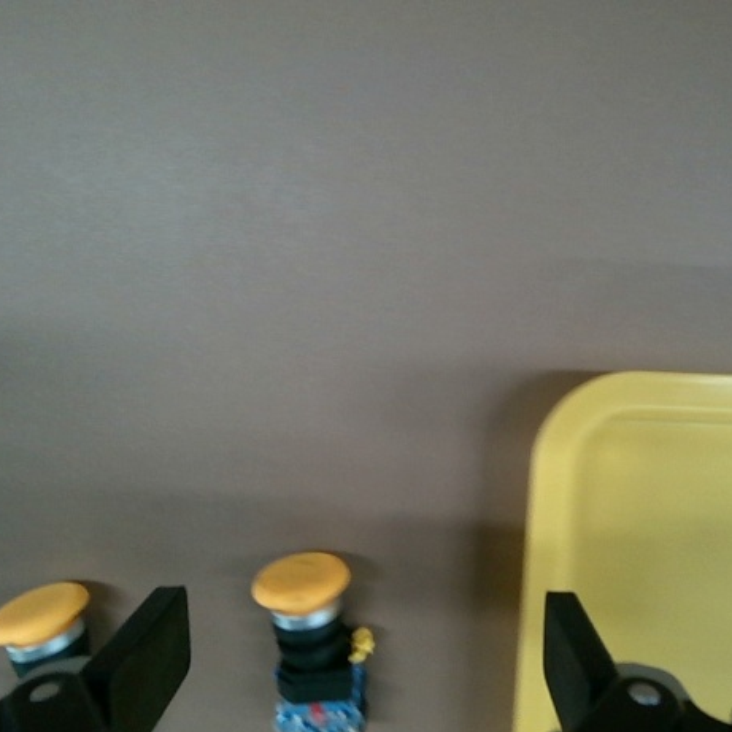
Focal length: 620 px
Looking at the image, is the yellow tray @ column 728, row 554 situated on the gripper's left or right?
right
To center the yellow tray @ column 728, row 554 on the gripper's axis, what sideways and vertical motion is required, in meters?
right 0.146, then down 0.025
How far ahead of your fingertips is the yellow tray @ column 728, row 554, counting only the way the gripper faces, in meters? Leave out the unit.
0.094
